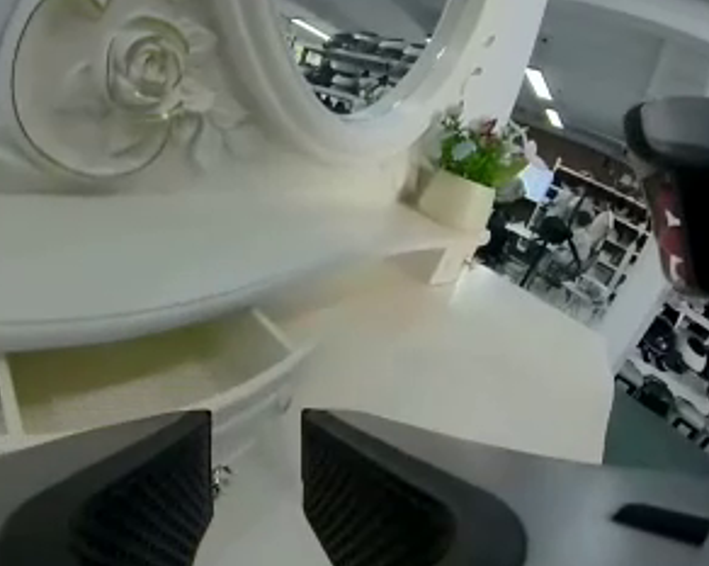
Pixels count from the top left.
The range from the camera to point 309,317 is 14.8 inches.
The range from the camera to point 239,112 is 10.6 inches.
The range from the camera to point 574,331 is 26.1 inches.
